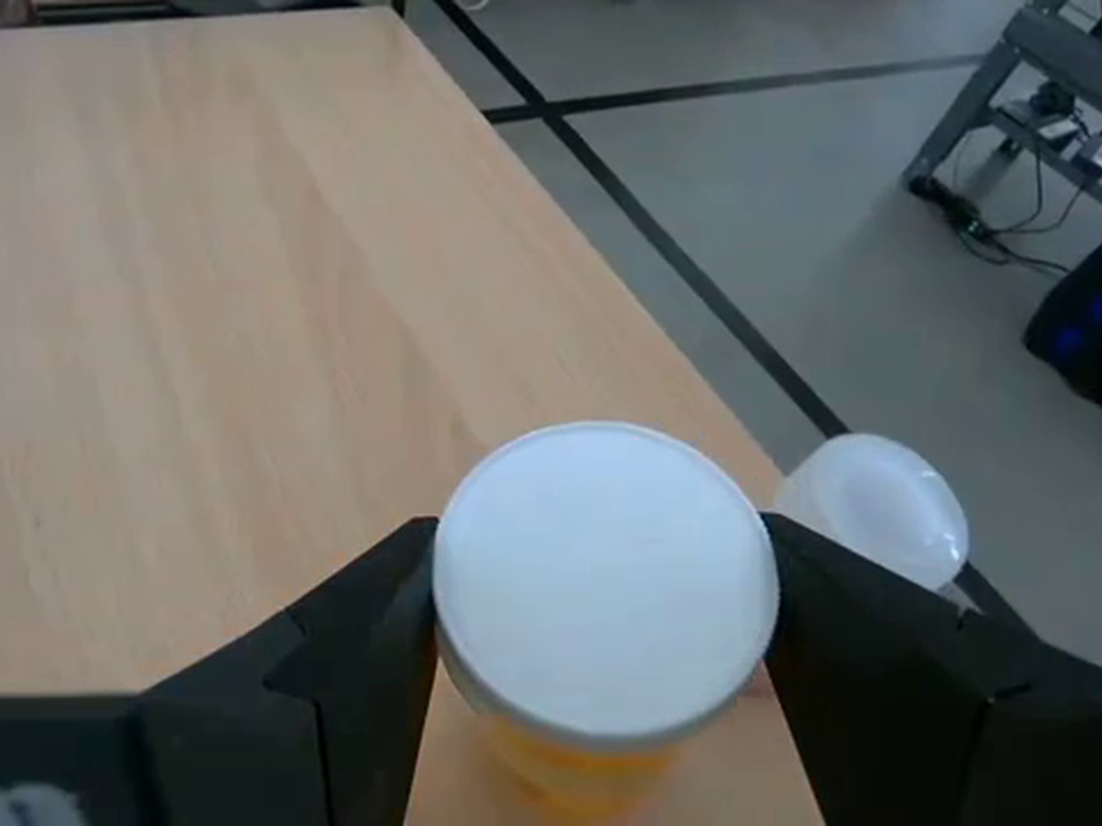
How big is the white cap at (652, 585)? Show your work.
Physical span: about 4.2 cm
Endpoints: (435, 585), (777, 585)
Span in pixels = 777 - 435 = 342 px
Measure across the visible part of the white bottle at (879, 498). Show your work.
Physical span: about 3.2 cm
Endpoints: (804, 459), (969, 545)
Span in pixels = sqrt((969 - 804)^2 + (545 - 459)^2) = 186 px
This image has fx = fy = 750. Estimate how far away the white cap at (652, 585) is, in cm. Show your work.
Depth = focal length * physical span / span in pixels = 750 * 4.2 / 342 = 9.2 cm
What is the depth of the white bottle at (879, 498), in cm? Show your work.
Depth = focal length * physical span / span in pixels = 750 * 3.2 / 186 = 12.9 cm
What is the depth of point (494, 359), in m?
0.215
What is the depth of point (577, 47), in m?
2.457
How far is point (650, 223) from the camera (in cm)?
195.3
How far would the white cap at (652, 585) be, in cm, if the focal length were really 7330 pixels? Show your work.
Depth = focal length * physical span / span in pixels = 7330 * 4.2 / 342 = 90.0 cm
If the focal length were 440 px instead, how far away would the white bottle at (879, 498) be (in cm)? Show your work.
Depth = focal length * physical span / span in pixels = 440 * 3.2 / 186 = 7.6 cm
